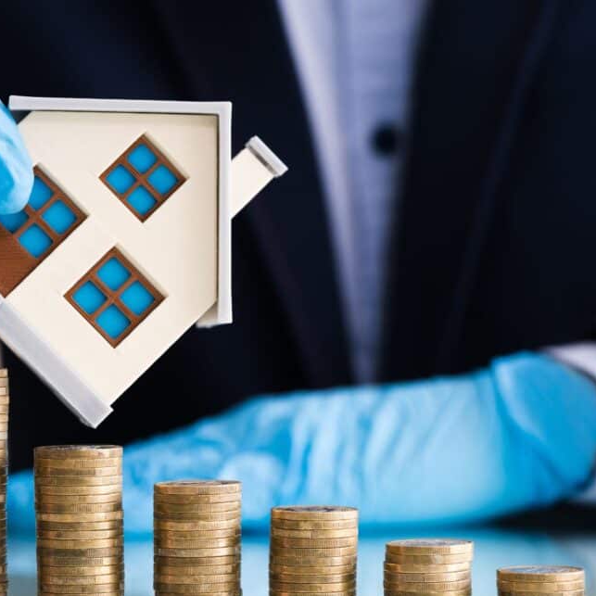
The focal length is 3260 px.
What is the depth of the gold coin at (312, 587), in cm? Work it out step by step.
Edges: (269, 588), (356, 587)
True size ~ 2.3 cm
Size in the image = sqrt((356 - 269)**2 + (588 - 587)**2) = 87 px
Depth = focal length * true size / size in the image = 3260 * 2.3 / 87 = 86.2 cm
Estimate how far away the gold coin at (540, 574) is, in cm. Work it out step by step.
Edges: (497, 574), (584, 574)
True size ~ 2.3 cm
Size in the image = 584 - 497 = 87 px
Depth = focal length * true size / size in the image = 3260 * 2.3 / 87 = 86.2 cm
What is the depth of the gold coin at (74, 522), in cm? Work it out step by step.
Edges: (39, 523), (122, 520)
True size ~ 2.2 cm
Size in the image = sqrt((122 - 39)**2 + (523 - 520)**2) = 83 px
Depth = focal length * true size / size in the image = 3260 * 2.2 / 83 = 86.4 cm
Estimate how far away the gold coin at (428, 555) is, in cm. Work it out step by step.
Edges: (385, 553), (472, 553)
True size ~ 2.3 cm
Size in the image = 472 - 385 = 87 px
Depth = focal length * true size / size in the image = 3260 * 2.3 / 87 = 86.2 cm
